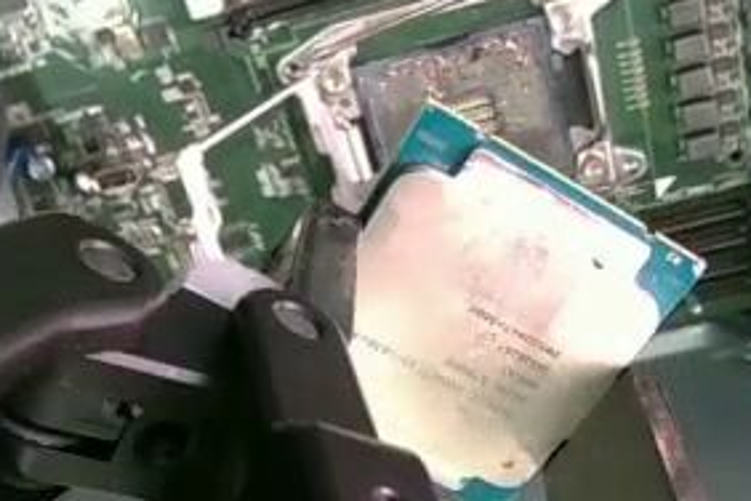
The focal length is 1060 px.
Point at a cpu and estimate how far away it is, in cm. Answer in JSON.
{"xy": [520, 297], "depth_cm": 14.9}
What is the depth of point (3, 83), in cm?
32.3
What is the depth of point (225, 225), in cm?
34.8
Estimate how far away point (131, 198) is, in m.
0.344
